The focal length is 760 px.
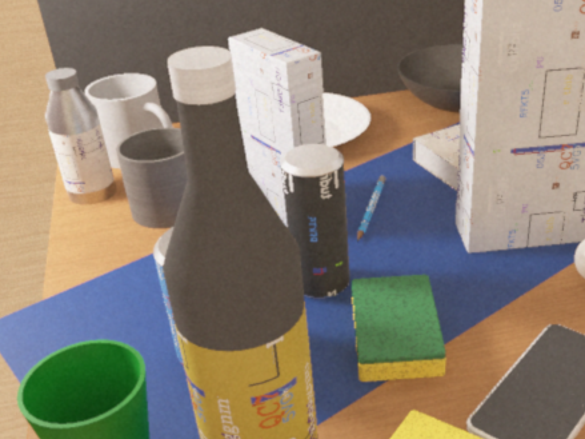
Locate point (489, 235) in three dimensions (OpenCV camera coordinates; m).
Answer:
(0.191, 0.015, 0.717)

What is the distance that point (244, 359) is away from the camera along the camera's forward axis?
0.417 metres

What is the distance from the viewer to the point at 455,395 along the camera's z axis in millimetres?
570

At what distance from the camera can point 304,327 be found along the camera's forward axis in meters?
0.442

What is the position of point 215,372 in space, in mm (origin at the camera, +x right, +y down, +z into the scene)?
(-43, 86, 425)

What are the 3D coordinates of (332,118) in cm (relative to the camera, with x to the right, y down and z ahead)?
(5.3, -13.3, 99.9)

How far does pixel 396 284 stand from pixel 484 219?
0.395ft

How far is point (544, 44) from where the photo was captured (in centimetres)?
61.8

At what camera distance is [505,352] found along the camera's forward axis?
0.605 metres

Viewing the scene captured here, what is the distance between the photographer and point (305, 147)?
0.649 m

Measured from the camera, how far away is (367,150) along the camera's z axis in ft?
3.048

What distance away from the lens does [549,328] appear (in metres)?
0.612

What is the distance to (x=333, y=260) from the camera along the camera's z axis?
66.3 cm
